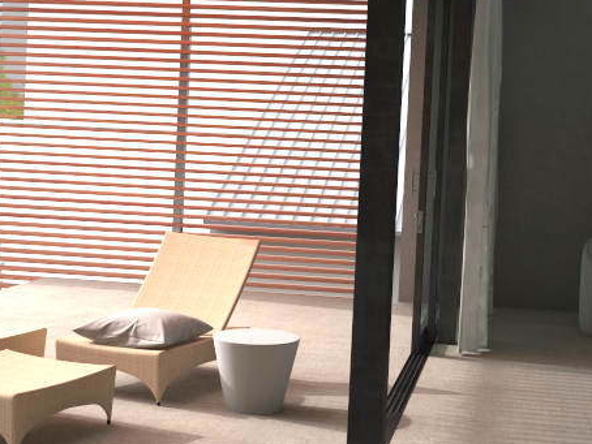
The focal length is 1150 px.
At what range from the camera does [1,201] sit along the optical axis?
17688 mm

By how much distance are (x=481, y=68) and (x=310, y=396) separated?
2.66 meters

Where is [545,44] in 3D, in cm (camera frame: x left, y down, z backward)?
(-221, -157, -1003)

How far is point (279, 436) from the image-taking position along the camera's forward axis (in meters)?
5.84

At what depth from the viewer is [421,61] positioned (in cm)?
1026

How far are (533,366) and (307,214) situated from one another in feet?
11.3

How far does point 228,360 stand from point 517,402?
1.71 metres

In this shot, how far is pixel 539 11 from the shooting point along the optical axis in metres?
10.0

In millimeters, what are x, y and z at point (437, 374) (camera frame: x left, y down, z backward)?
(-899, 964, -7340)

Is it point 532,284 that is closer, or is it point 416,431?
point 416,431

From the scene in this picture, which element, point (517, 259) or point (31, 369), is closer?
point (31, 369)

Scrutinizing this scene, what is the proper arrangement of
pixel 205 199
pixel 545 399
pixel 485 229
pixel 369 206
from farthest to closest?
pixel 205 199 → pixel 485 229 → pixel 545 399 → pixel 369 206

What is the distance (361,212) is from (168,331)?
2.74 metres

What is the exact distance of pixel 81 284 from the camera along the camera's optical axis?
10778 mm

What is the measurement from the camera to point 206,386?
22.6ft

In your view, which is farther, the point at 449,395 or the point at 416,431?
the point at 449,395

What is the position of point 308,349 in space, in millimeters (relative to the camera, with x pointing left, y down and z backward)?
(-90, 885, -8099)

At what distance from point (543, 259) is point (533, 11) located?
2.22 m

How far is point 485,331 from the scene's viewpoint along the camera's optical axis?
817cm

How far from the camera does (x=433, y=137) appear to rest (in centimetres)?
848

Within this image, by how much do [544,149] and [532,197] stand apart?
442 mm

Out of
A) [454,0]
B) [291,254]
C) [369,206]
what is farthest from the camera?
[291,254]

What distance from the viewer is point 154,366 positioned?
635 cm
